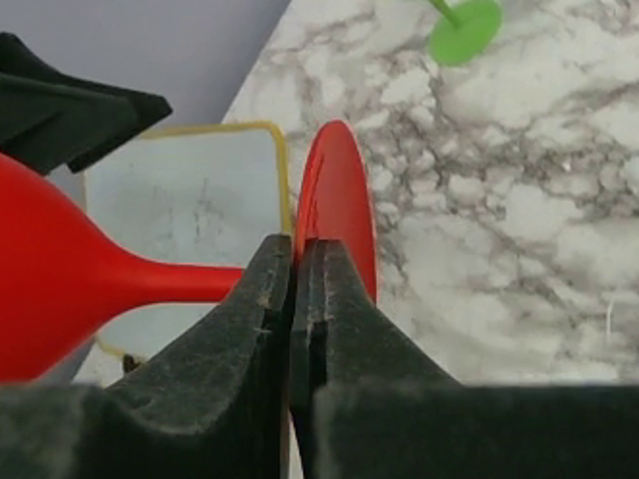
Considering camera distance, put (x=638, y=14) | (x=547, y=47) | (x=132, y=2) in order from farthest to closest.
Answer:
(x=132, y=2), (x=547, y=47), (x=638, y=14)

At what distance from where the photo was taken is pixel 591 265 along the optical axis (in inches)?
19.21

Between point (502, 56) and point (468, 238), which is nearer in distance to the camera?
point (468, 238)

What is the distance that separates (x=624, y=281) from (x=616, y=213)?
0.049 m

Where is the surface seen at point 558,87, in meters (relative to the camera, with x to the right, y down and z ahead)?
(0.184, -0.116, 0.569)

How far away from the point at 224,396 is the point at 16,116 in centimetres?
35.2

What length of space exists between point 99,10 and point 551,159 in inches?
20.42

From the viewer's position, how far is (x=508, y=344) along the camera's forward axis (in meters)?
0.503

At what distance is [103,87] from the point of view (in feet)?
1.527

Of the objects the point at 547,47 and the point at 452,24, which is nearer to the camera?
the point at 547,47

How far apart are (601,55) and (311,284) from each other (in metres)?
0.511

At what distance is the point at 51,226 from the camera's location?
7.16 inches

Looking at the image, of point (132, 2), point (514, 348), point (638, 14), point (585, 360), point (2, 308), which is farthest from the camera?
point (132, 2)

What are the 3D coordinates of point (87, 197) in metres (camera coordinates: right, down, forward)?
(-0.227, -0.042, 0.751)

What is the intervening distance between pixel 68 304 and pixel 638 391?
0.528ft

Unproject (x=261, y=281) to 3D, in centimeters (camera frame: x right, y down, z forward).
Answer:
(-0.9, 0.6, 11.7)

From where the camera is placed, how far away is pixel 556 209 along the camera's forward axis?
524 mm

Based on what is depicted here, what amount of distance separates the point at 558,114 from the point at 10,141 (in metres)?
0.380

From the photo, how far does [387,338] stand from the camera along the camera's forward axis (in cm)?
9.4

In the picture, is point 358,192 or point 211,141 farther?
point 211,141

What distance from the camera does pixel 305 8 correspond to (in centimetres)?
87.3

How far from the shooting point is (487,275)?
0.538 meters

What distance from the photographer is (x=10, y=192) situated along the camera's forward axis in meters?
0.183
